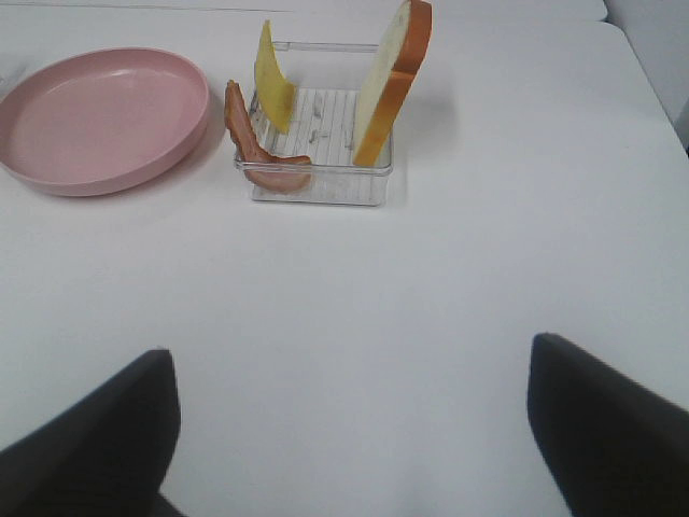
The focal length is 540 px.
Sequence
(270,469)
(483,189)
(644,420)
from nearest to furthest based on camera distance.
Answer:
(644,420)
(270,469)
(483,189)

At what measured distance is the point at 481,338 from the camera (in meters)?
0.390

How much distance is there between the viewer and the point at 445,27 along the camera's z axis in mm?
662

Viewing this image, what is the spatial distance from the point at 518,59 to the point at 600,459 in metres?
0.596

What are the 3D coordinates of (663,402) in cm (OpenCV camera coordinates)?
(5.2, 2.7, 8.8)

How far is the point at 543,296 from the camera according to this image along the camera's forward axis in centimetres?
41.3

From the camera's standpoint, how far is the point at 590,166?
1.651 feet

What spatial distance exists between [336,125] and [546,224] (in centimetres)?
22.5

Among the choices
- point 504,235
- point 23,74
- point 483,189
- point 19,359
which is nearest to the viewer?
point 19,359

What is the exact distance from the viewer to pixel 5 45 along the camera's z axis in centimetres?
64.2

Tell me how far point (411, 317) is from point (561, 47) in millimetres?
413

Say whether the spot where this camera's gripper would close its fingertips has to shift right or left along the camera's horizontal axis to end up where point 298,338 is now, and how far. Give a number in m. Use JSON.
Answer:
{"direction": "left", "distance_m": 0.034}

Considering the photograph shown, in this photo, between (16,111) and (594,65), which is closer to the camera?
(16,111)

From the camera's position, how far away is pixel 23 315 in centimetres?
40.8

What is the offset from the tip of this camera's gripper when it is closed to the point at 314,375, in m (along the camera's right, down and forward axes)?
(-0.021, 0.064, 0.253)

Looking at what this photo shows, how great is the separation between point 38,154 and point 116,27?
0.234 meters

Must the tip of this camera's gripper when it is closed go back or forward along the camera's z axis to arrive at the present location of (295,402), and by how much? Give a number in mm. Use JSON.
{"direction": "forward", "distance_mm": 241}

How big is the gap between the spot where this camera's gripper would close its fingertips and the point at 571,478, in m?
0.048

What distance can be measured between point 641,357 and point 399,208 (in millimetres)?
214

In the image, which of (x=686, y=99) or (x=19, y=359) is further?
(x=686, y=99)

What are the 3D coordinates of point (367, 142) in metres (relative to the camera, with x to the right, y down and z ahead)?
(0.020, -0.084, 0.474)

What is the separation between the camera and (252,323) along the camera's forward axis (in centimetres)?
40.1

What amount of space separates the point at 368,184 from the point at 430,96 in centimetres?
16.9

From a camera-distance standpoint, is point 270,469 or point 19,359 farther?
point 19,359

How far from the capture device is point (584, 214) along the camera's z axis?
46.6cm

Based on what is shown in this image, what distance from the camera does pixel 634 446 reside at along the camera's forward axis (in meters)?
0.082

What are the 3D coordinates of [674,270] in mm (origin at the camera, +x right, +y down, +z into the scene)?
(259, 25, 427)
